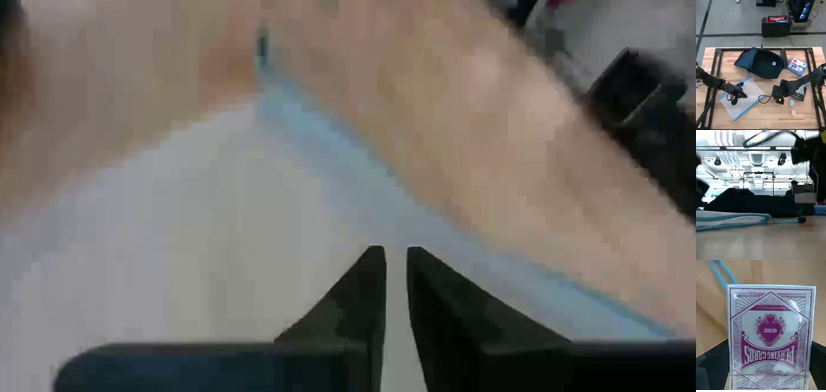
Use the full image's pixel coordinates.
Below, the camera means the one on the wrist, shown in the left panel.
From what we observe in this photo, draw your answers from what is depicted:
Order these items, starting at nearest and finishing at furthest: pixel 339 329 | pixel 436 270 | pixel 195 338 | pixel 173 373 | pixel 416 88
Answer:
pixel 173 373 → pixel 339 329 → pixel 436 270 → pixel 195 338 → pixel 416 88

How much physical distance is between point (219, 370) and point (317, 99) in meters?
0.248

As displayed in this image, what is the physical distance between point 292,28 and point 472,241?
0.245 metres

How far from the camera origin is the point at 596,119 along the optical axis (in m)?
0.309

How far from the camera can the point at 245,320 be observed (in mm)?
156

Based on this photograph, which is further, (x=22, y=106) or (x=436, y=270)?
(x=22, y=106)

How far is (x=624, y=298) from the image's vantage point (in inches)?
7.49

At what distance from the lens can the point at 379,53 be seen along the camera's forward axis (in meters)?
0.329

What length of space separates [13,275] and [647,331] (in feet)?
0.934

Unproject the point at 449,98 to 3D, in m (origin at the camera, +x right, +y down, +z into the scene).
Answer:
(0.080, -0.077, 0.296)

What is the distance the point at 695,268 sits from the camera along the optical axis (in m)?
0.211

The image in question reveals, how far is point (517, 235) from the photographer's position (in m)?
0.209

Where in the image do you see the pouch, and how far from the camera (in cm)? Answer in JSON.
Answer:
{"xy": [219, 251], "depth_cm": 17.7}

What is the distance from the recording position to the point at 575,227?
22.0cm

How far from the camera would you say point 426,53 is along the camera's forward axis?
1.121ft

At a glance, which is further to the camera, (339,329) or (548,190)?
(548,190)

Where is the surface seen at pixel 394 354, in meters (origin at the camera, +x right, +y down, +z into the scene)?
(0.019, 0.065, 0.155)

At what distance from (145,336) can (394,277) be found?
4.20 inches
